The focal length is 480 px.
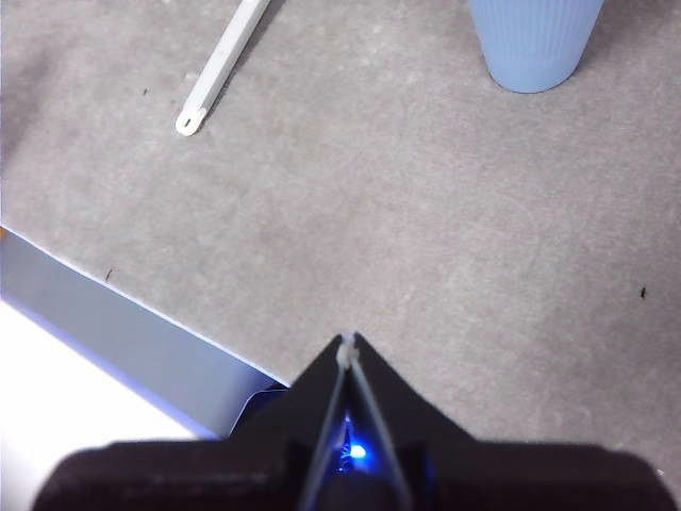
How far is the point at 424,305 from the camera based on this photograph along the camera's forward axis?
284 millimetres

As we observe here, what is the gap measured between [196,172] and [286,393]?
1.008ft

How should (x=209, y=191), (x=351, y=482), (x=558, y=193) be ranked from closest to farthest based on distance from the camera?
(x=351, y=482) < (x=558, y=193) < (x=209, y=191)

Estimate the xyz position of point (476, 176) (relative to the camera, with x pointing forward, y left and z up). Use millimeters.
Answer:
(297, -79, 48)

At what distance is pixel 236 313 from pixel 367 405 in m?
0.246

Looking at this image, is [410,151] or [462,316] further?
[410,151]

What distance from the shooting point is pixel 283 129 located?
1.155 ft

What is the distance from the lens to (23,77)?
465 mm

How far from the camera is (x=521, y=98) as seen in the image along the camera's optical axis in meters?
0.302

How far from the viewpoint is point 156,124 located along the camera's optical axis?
1.287ft

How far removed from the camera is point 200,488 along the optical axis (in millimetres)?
42

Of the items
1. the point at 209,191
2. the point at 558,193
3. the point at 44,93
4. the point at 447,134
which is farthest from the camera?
the point at 44,93

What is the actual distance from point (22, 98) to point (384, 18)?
0.352 metres

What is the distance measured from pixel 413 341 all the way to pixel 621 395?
4.25 inches

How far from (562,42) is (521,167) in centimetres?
7.0

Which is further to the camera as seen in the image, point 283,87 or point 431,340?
point 283,87

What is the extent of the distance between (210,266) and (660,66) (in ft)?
1.014

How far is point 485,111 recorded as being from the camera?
30.7 centimetres

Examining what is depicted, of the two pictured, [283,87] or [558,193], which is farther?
[283,87]

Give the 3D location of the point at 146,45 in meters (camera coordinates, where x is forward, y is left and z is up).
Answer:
(0.424, 0.178, 0.184)

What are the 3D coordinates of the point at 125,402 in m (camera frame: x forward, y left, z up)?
(0.334, 0.155, -0.103)

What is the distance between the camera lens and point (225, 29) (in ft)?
1.316

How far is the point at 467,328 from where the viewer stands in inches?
10.72
